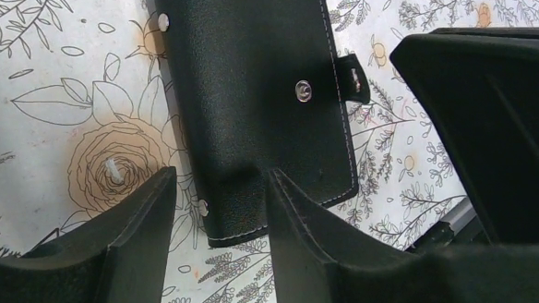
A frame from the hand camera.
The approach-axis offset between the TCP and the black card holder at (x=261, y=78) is 4 centimeters.
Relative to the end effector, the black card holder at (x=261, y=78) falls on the right.
